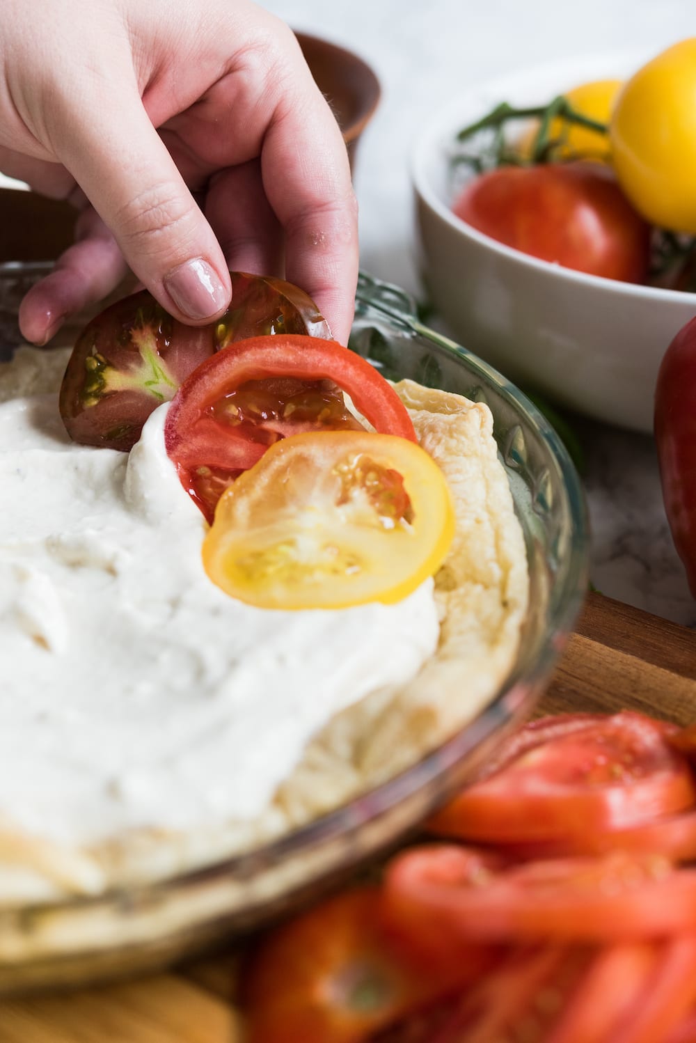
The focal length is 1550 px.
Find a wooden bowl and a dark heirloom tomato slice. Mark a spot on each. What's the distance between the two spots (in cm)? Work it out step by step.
Wooden bowl: pixel (343, 85), depth: about 52.2 cm
Dark heirloom tomato slice: pixel (163, 354), depth: about 41.1 cm
Gap in the image plane: about 11.2 cm
Depth gap = 52.2 - 41.1 = 11.1 cm
Total distance = sqrt(gap in the image plane^2 + depth gap^2) = sqrt(11.2^2 + 11.1^2) = 15.8 cm
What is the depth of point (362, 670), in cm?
35.0
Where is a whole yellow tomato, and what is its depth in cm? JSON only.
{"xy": [576, 134], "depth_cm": 55.4}
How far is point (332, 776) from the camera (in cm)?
33.4
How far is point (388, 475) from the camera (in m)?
0.38
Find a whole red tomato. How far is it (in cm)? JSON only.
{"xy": [561, 217], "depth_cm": 50.3}
